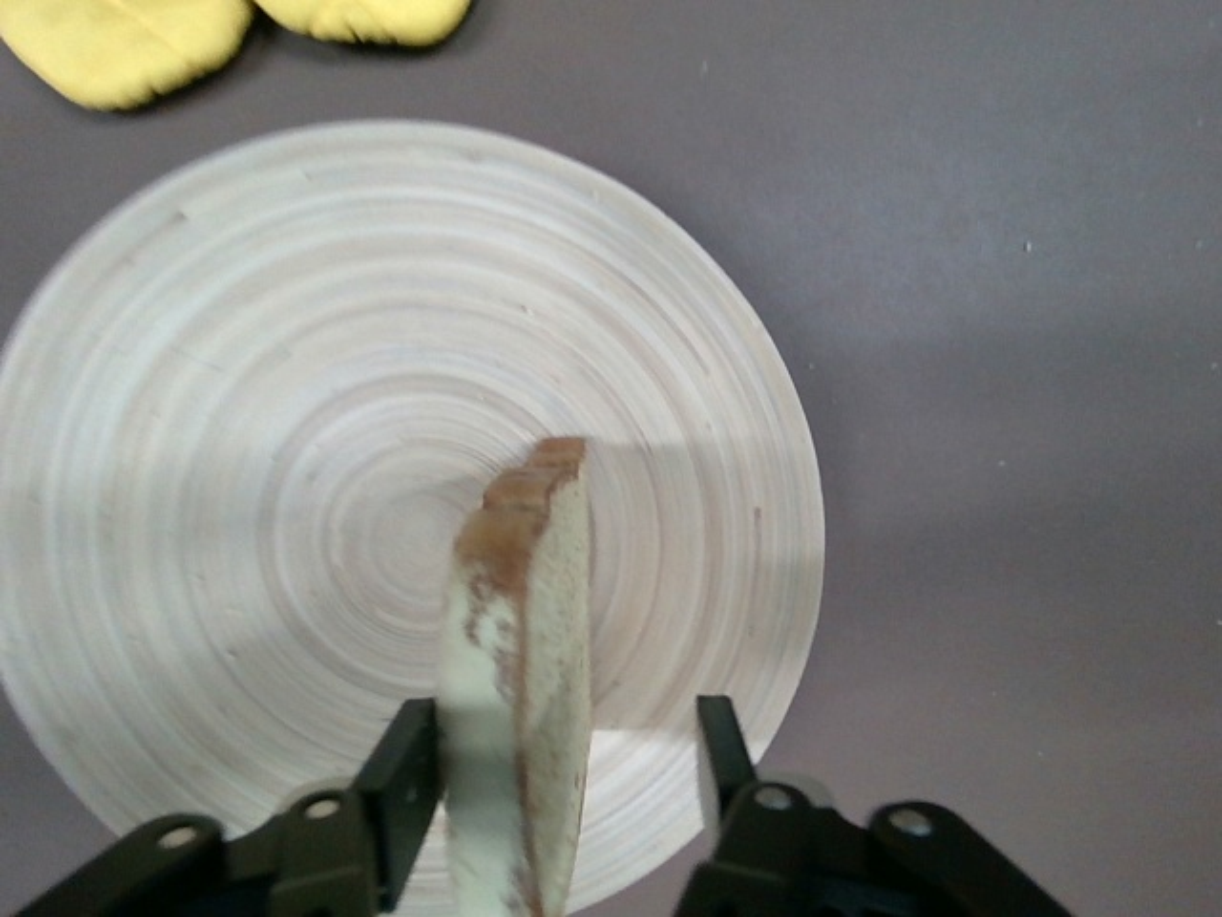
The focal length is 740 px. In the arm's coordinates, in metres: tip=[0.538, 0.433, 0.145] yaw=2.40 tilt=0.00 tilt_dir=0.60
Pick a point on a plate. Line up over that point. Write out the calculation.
Plate: pixel (273, 377)
Spot straight below the gripper: (568, 718)
Gap right in the picture ≈ -0.113 m
Gap up in the picture ≈ 0.078 m
Picture right, in the arm's axes = (cos(yaw), sin(yaw)) = (cos(2.40), sin(2.40)) = (-0.737, 0.675)
Picture up, in the arm's axes = (-sin(yaw), cos(yaw)) = (-0.675, -0.737)
Move = gap right × picture right + gap up × picture up = -0.113 × (-0.737, 0.675) + 0.078 × (-0.675, -0.737) = (0.031, -0.134) m
Goal = tip + move = (0.538, 0.433) + (0.031, -0.134) = (0.569, 0.299) m
Distance to move = √(0.031² + (-0.134)²) = 0.138 m
Lined up before the move (within 0.02 m)? 0.138 ≥ 0.02, so no
